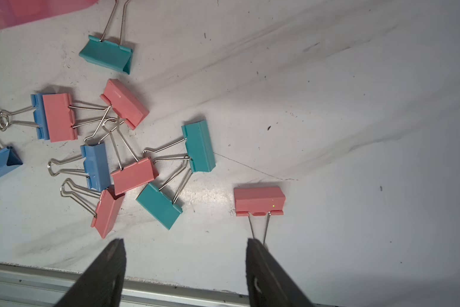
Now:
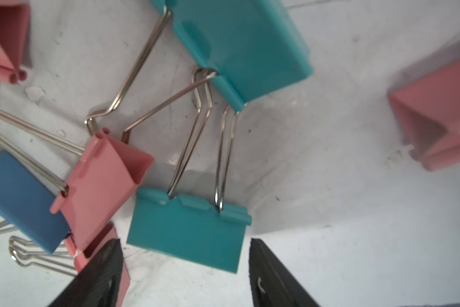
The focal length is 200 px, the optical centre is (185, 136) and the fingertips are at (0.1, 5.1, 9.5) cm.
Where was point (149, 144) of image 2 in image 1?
[160, 169]
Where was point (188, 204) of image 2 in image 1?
[163, 196]
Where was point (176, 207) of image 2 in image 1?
[159, 195]
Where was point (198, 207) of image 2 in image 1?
[166, 199]
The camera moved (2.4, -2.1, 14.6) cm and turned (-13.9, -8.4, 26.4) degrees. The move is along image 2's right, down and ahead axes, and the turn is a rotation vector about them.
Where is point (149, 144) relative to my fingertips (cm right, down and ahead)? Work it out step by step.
Same point in image 1: (160, 169)
Lens distortion: small
With the camera's turn undone = (160, 169) rotated by (13.9, 8.4, -26.4) degrees = (195, 123)
Disparity in x = 195 - 149 = 46 px
Pixels from centre = 195 - 185 = 10 px
Depth = (focal length × move right - pixels from centre × move ahead) / disparity = (200 × 2.4 - 10 × 14.6) / 46 = (480 - 146) / 46 = 334 / 46 = 7.3 cm
Right of the camera = (x - centre x) × depth / focal length = (149 - 185) × 7.3 / 200 = -1.3 cm
Down from the camera = (y - centre y) × depth / focal length = (144 - 136) × 7.3 / 200 = 0.3 cm
From the fingertips = (right, down, depth) - fingertips = (-1.3, 0.3, 7.3) - (0.1, 5.1, 9.5) = (-1.4, -4.8, -2.2) cm
Between the fingers? no
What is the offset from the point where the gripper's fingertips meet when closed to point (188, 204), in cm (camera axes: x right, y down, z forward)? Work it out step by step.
Same point in image 1: (163, 196)
Lens distortion: small
With the camera's turn undone = (163, 196) rotated by (13.9, 8.4, -26.4) degrees = (209, 144)
Disparity in y = 144 - 204 = -60 px
Pixels from centre = 144 - 136 = 8 px
Depth = (focal length × move down - pixels from centre × move ahead) / disparity = (200 × (-2.1) - 8 × 14.6) / (-60) = (-420 - 116.8) / (-60) = -536.8 / (-60) = 8.9 cm
Right of the camera ≈ 0.1 cm
Down from the camera ≈ 2.8 cm
From the fingertips = (right, down, depth) - fingertips = (0.1, 2.8, 8.9) - (0.1, 5.1, 9.5) = (0.0, -2.3, -0.6) cm
Between the fingers? no
